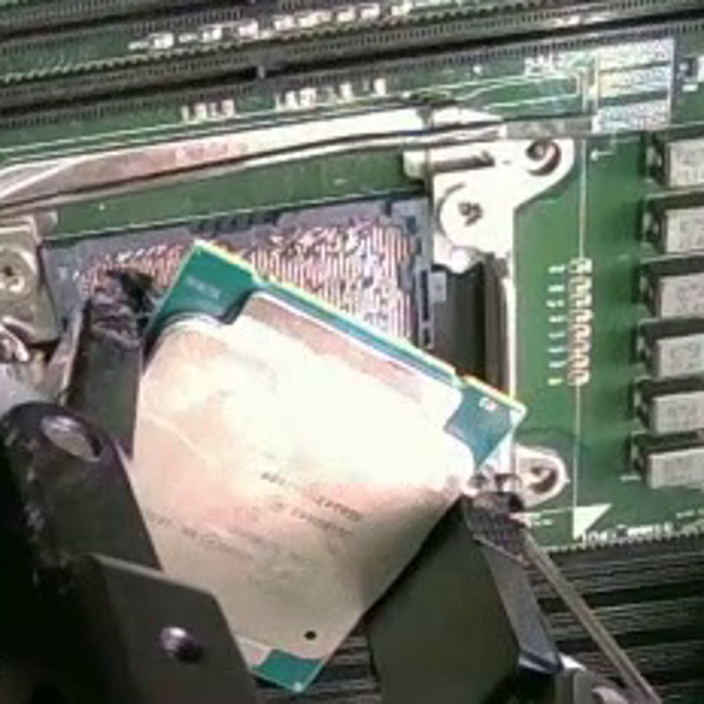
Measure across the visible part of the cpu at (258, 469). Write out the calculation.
True size ~ 4.0 cm
Opposite edges: (137, 405), (416, 553)
Size in the image = sqrt((416 - 137)**2 + (553 - 405)**2) = 316 px
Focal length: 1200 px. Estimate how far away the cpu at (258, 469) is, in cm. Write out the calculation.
Distance = focal length * true size / size in the image = 1200 * 4.0 / 316 = 15.2 cm
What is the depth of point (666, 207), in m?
0.18
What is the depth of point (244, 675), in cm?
9.0
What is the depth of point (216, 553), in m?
0.15
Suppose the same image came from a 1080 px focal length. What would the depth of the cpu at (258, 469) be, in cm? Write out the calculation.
Distance = focal length * true size / size in the image = 1080 * 4.0 / 316 = 13.7 cm
